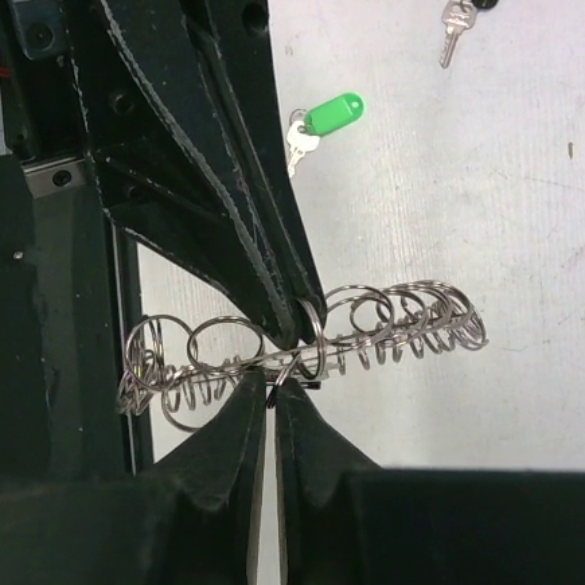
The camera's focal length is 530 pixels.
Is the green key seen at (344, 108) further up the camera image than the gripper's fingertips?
Yes.
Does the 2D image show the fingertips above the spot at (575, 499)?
Yes.
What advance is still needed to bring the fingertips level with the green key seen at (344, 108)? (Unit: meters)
Something like 0.312 meters.
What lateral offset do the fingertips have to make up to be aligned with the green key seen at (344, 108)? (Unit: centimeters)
5.3 centimeters right, roughly.
